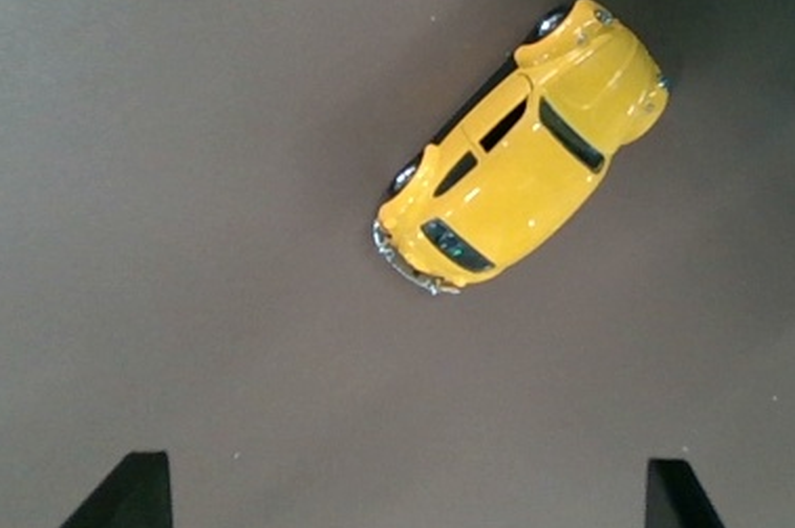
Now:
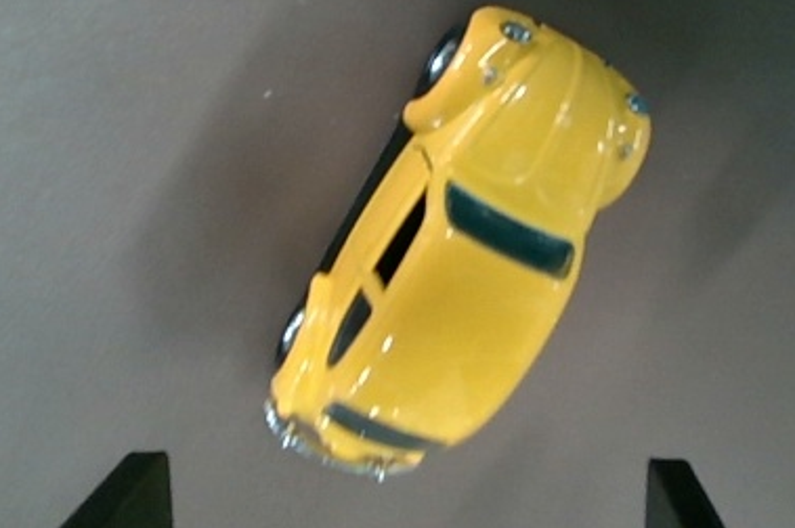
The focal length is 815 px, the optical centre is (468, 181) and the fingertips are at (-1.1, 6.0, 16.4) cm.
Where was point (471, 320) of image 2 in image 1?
[537, 184]
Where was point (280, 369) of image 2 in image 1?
[389, 201]
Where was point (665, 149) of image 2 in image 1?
[670, 122]
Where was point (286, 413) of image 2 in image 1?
[389, 228]
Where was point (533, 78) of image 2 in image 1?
[604, 49]
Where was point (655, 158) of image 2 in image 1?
[664, 121]
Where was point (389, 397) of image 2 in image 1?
[471, 223]
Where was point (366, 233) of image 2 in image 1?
[475, 121]
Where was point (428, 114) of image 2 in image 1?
[534, 55]
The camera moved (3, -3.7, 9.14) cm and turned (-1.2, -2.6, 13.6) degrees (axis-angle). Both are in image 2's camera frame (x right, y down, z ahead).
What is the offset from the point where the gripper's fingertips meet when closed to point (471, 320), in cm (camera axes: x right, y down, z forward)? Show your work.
In image 1: (537, 184)
Lens distortion: small
Corrected for the turn = (537, 184) rotated by (1.2, 2.6, -13.6) degrees = (571, 146)
Disparity in y = 146 - 320 = -174 px
Pixels from centre = 146 - 181 = -35 px
Depth = (focal length · move down - pixels from centre · move ahead) / disparity = (815 · (-3.7) - (-35) · 9.14) / (-174) = (-3015.5 - (-319.9)) / (-174) = -2695.6 / (-174) = 15.5 cm
Right of the camera = (x - centre x) · depth / focal length = (471 - 468) · 15.5 / 815 = 0.1 cm
Down from the camera = (y - centre y) · depth / focal length = (320 - 181) · 15.5 / 815 = 2.6 cm
Offset = (right, down, depth) - fingertips = (0.1, 2.6, 15.5) - (-1.1, 6.0, 16.4) = (1.2, -3.4, -0.9) cm
Would closing now pinch that exact spot? no
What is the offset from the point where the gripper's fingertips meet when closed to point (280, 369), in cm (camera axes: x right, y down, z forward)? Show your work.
In image 1: (389, 201)
Lens distortion: small
Corrected for the turn = (389, 201) rotated by (1.2, 2.6, -13.6) degrees = (431, 198)
Disparity in y = 198 - 369 = -171 px
Pixels from centre = 198 - 181 = 17 px
Depth = (focal length · move down - pixels from centre · move ahead) / disparity = (815 · (-3.7) - 17 · 9.14) / (-171) = (-3015.5 - 155.38) / (-171) = -3170.88 / (-171) = 18.5 cm
Right of the camera = (x - centre x) · depth / focal length = (280 - 468) · 18.5 / 815 = -4.3 cm
Down from the camera = (y - centre y) · depth / focal length = (369 - 181) · 18.5 / 815 = 4.3 cm
Offset = (right, down, depth) - fingertips = (-4.3, 4.3, 18.5) - (-1.1, 6.0, 16.4) = (-3.2, -1.7, 2.1) cm
Would closing now pinch that exact spot? no
